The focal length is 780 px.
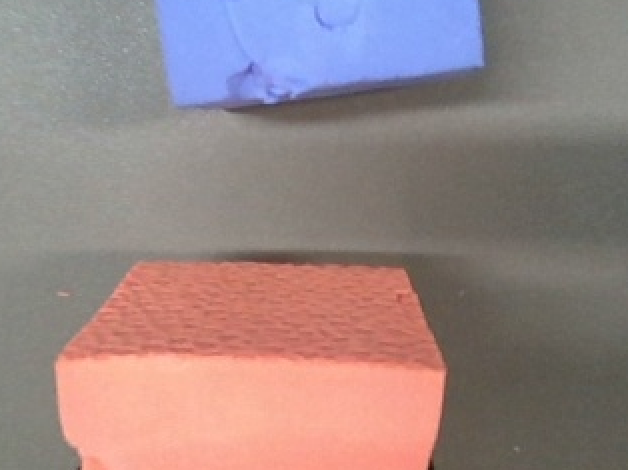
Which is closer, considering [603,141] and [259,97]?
[259,97]

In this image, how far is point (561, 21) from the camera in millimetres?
200

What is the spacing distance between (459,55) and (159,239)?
10.4 cm

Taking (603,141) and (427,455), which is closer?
(427,455)

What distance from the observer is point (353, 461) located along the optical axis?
0.421 ft

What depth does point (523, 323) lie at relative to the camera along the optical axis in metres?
0.213

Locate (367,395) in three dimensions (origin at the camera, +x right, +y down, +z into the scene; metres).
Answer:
(0.008, 0.025, 0.124)

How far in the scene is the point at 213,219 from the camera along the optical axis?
0.213 meters

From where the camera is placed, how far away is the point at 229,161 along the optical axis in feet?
0.689

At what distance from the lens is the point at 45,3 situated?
20.5 centimetres

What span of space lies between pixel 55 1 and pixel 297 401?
137 millimetres

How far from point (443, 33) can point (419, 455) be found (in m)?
0.077

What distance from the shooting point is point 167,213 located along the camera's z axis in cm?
21.3

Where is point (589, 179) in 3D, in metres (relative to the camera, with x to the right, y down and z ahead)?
(0.073, -0.015, 0.206)

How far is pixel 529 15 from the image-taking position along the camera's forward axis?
7.90 inches

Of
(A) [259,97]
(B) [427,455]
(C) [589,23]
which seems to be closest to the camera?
(B) [427,455]

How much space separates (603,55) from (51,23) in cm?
14.7

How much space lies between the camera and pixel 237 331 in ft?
0.443

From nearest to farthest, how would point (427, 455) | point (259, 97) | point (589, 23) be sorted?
point (427, 455) < point (259, 97) < point (589, 23)

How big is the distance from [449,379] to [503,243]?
0.041 meters

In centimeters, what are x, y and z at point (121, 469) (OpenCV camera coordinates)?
(-3.1, 3.8, 12.7)

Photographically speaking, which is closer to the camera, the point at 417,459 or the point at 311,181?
the point at 417,459
